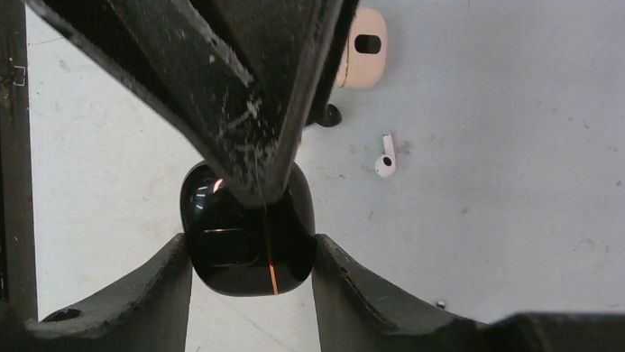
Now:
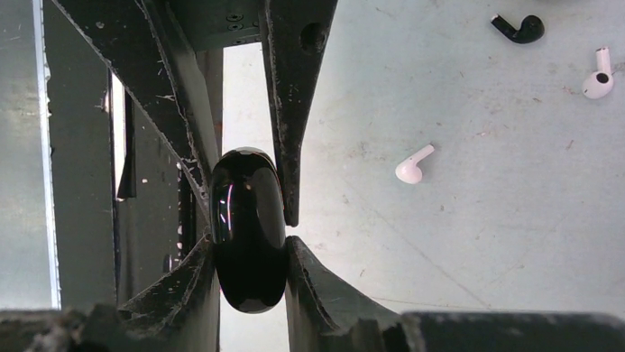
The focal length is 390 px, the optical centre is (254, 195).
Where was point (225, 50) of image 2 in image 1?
[32, 122]
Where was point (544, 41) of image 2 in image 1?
[343, 125]
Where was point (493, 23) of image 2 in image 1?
hidden
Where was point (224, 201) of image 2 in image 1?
moved
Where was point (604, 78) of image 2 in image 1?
[388, 162]
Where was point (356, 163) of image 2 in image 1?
hidden
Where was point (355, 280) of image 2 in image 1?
out of view
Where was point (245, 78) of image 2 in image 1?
[57, 152]
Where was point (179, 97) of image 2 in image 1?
moved
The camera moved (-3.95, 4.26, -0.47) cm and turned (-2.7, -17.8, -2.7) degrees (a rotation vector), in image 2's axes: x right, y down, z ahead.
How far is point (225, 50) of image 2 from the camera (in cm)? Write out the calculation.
Same point in image 1: (32, 122)
Lens distortion: small
Without the rotation = (32, 122) rotated by (2.7, 17.8, 2.7) degrees = (174, 105)
Parallax in y = 105 - 50 = 55 px
Pixels from centre = 105 - 195 = -90 px
Depth = (focal length * move down - pixels from centre * move ahead) / parallax = (390 * 4.26 - (-90) * (-0.47)) / 55 = (1661.4 - 42.3) / 55 = 1619.1 / 55 = 29.4 cm
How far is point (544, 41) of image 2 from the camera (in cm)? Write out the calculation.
Same point in image 1: (343, 125)
Lens distortion: small
Without the rotation = (343, 125) rotated by (2.7, 17.8, 2.7) degrees = (491, 103)
Parallax in y = 103 - 41 = 62 px
Pixels from centre = 103 - 195 = -92 px
Depth = (focal length * move down - pixels from centre * move ahead) / parallax = (390 * 4.26 - (-92) * (-0.47)) / 62 = (1661.4 - 43.24) / 62 = 1618.16 / 62 = 26.1 cm
